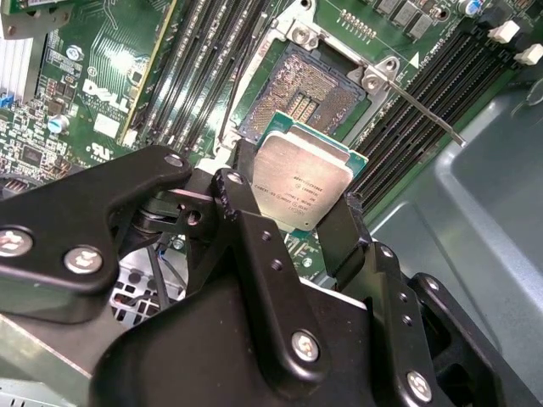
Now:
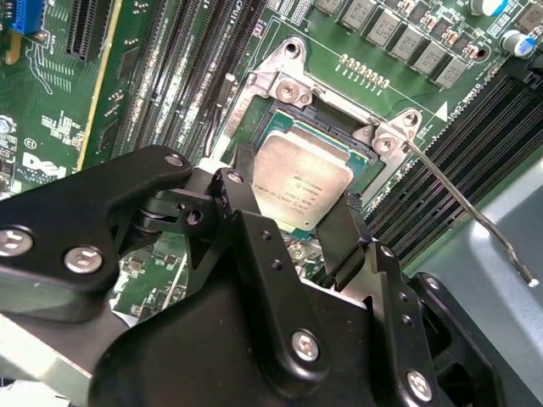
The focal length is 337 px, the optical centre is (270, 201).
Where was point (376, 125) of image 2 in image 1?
[365, 67]
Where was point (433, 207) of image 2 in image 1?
[407, 140]
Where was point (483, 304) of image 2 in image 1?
[442, 213]
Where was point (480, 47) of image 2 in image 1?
[442, 9]
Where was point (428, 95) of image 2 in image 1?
[404, 46]
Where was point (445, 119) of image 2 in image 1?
[417, 66]
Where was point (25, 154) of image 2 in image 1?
[86, 81]
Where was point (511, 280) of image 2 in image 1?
[463, 192]
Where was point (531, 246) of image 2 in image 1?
[479, 167]
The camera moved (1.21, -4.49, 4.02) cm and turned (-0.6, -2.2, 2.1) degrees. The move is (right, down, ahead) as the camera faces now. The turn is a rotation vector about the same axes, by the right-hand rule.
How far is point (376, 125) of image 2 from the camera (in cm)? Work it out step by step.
Match in image 1: (365, 67)
Lens distortion: small
Corrected for the turn = (365, 67) rotated by (0.6, 2.2, -2.1) degrees = (374, 58)
Parallax in y = 58 − 125 = -67 px
Pixels from centre = 58 − 201 = -143 px
Depth = (focal length × move down − pixels from centre × move ahead) / parallax = (337 × (-4.49) − (-143) × 4.02) / (-67) = (-1513.13 − (-574.86)) / (-67) = -938.27 / (-67) = 14.0 cm
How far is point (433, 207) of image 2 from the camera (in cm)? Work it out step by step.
Match in image 1: (407, 140)
Lens distortion: small
Corrected for the turn = (407, 140) rotated by (0.6, 2.2, -2.1) degrees = (420, 130)
Parallax in y = 130 − 207 = -77 px
Pixels from centre = 130 − 201 = -71 px
Depth = (focal length × move down − pixels from centre × move ahead) / parallax = (337 × (-4.49) − (-71) × 4.02) / (-77) = (-1513.13 − (-285.42)) / (-77) = -1227.71 / (-77) = 15.9 cm
